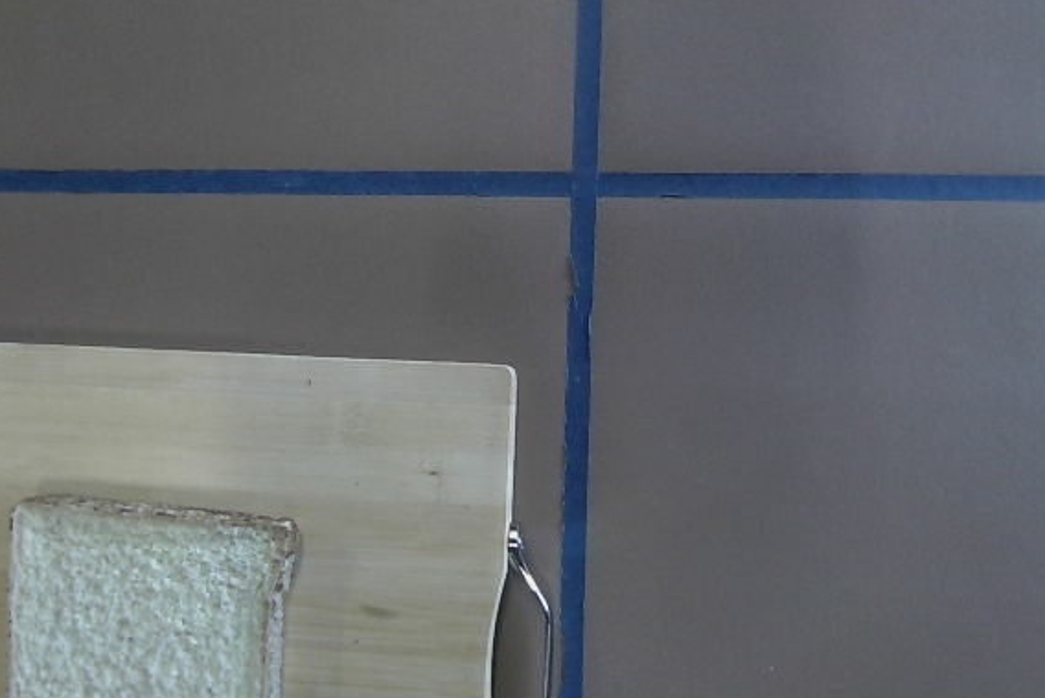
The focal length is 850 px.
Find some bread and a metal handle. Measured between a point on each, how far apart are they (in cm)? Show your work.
Bread: pixel (148, 608), depth ≈ 33.2 cm
Metal handle: pixel (516, 547), depth ≈ 33.8 cm
Gap in the image plane ≈ 14.5 cm
Depth gap = 33.8 - 33.2 = 0.6 cm
Straight-line distance = √(gap in the image plane² + depth gap²) = √(14.5² + 0.6²) = 14.5 cm
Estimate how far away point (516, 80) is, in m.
0.35
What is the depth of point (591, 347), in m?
0.35
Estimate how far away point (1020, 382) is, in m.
0.34
